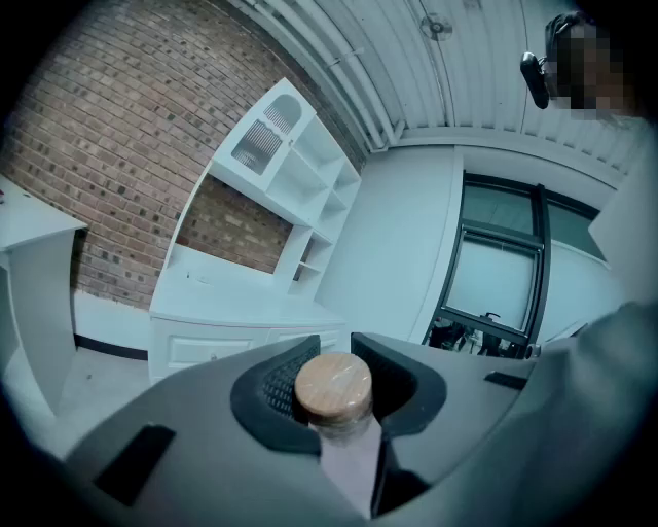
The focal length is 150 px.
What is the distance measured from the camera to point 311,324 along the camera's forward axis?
0.723 meters

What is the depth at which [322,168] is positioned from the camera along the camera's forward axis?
3.825 ft

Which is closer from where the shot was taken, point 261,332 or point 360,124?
point 261,332

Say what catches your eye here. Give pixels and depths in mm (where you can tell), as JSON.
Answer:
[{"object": "white desk", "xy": [222, 310], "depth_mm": 447}, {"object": "small bottle", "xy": [333, 396]}]

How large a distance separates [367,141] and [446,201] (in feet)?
3.526

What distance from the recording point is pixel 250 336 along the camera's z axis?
1.566 feet

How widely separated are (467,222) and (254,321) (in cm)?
182.9

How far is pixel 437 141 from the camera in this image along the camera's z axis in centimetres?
118.4

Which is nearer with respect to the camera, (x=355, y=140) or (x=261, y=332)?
(x=261, y=332)

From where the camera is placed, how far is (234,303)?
54.5 cm

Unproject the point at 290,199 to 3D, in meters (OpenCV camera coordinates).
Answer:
(-0.302, -0.474, 1.106)

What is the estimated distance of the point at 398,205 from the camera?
1358 millimetres

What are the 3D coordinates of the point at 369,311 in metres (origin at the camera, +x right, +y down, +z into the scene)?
(0.321, 0.406, 1.220)

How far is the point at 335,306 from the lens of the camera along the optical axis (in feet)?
4.509

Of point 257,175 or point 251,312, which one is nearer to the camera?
point 251,312

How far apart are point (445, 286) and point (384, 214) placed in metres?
0.876

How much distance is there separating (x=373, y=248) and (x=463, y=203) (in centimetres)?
109.0

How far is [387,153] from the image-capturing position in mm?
1624
